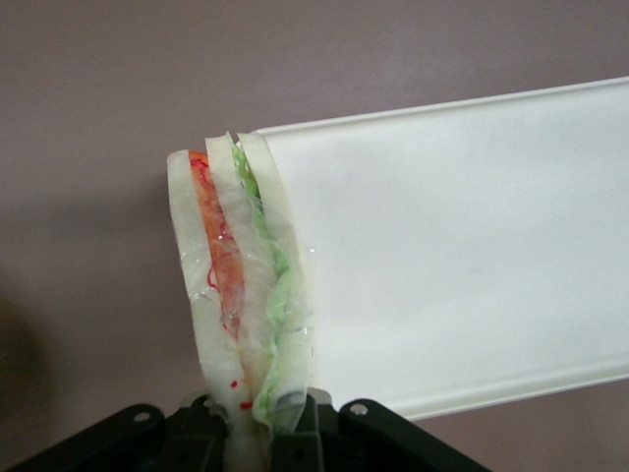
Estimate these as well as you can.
Query: If I'm looking through this camera, how far away is pixel x=27, y=41 in centimetres?
Result: 25.7cm
Query: From the camera's viewpoint, is pixel x=256, y=46 closer in than the sandwich at x=240, y=286? Write 1 for yes and 0 for no.
Result: 0
Query: What's the depth to pixel x=299, y=180 in centimetres?
Result: 29.3cm
Query: what is distance between the sandwich at x=240, y=286 and pixel x=256, y=46
[centimetres]
Result: 21.9cm
